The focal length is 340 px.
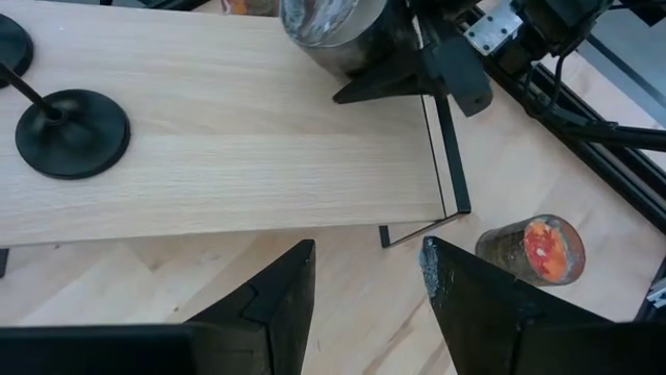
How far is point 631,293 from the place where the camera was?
46.3 centimetres

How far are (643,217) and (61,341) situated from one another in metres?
0.688

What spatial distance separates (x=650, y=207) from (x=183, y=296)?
25.73 inches

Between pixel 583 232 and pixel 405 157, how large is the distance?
1.185ft

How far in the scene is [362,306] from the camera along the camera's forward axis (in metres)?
0.387

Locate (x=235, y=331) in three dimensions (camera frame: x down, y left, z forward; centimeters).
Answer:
(1.9, 1.4, 4.6)

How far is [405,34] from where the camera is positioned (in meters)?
0.238

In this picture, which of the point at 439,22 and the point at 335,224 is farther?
the point at 335,224

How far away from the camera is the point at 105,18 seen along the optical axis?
27.6 centimetres

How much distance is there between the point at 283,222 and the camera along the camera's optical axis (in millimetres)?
253

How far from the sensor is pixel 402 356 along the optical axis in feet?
1.242

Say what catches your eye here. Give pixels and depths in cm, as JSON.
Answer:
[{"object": "grey jar candle", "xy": [328, 25], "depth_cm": 22.0}]

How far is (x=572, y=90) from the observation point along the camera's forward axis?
0.548m

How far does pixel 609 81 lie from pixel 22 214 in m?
0.796

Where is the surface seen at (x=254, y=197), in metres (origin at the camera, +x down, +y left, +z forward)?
(0.005, 0.061, 0.254)

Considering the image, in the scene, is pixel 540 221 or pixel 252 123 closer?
pixel 252 123

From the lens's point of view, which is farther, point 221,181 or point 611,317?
point 611,317

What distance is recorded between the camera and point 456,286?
0.081 metres
